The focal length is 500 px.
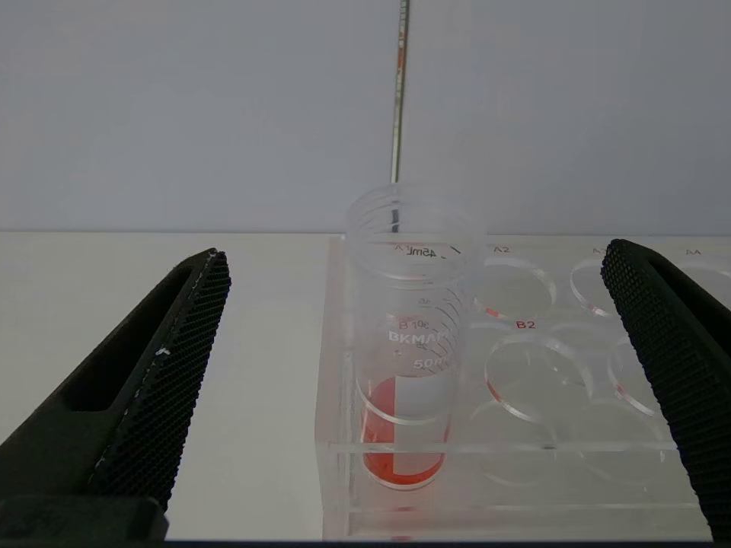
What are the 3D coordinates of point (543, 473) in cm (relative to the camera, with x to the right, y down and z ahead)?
(6.6, 7.4, 18.2)

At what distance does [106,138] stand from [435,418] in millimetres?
226

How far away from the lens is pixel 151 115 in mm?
251

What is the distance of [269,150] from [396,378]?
6.92 inches

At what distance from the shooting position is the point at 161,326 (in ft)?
0.320

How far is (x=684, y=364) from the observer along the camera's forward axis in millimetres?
89

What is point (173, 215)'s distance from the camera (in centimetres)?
29.3

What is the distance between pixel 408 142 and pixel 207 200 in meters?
0.119

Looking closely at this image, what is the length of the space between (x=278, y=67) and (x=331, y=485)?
7.29 inches

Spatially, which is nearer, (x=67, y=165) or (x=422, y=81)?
(x=422, y=81)

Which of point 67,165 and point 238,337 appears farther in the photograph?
point 67,165

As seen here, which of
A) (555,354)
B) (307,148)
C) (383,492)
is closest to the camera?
(383,492)

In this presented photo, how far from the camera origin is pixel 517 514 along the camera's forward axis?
17.8 cm

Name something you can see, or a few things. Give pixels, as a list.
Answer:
- red tube [406,336]

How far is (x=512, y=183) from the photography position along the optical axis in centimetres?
28.1

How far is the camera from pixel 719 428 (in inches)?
3.11

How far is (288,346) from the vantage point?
0.780ft

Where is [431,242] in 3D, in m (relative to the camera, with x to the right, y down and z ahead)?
(0.035, -0.017, 0.261)
